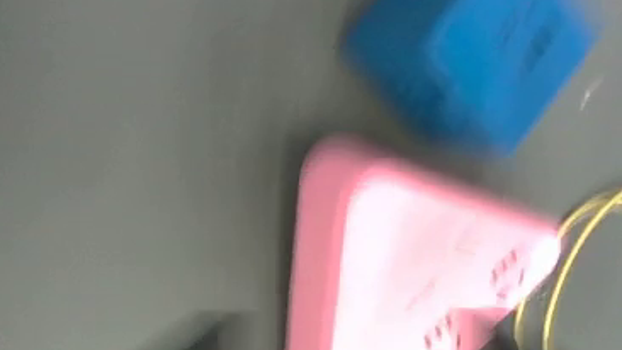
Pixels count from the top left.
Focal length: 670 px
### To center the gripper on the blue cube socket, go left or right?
The lateral correction needed for the blue cube socket is to the right.

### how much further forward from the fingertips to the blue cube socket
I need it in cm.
Ignoring sideways offset, the blue cube socket is ahead of the fingertips along the approach axis by 11.4 cm.

